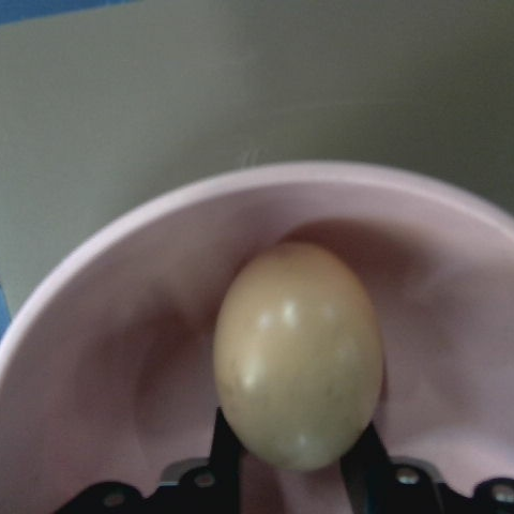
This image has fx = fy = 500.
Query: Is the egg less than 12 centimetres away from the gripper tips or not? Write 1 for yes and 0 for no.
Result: 1
